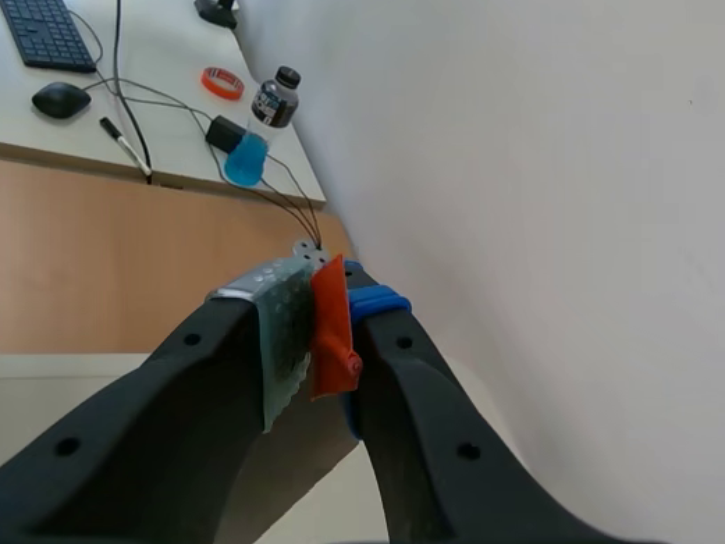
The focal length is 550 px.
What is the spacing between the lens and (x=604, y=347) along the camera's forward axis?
62.3cm

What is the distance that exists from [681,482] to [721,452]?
5.3cm

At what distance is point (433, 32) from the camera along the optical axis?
2.820 feet

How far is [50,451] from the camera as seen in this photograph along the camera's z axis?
6.3cm

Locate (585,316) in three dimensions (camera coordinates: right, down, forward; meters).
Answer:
(0.264, 0.053, 0.643)

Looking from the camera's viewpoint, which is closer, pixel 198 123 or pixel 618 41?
pixel 618 41

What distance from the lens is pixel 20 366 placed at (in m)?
0.36

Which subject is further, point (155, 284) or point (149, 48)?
point (149, 48)

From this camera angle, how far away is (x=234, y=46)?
128.8cm

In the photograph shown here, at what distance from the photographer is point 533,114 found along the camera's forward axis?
70.7cm

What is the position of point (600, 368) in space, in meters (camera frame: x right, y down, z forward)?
(0.276, 0.111, 0.627)

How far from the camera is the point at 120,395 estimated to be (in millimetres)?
73

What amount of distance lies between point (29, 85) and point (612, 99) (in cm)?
84.6

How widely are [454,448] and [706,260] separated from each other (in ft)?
1.90

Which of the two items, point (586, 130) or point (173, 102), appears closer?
point (586, 130)

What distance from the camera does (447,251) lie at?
823 millimetres

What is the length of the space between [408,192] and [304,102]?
1.346 feet
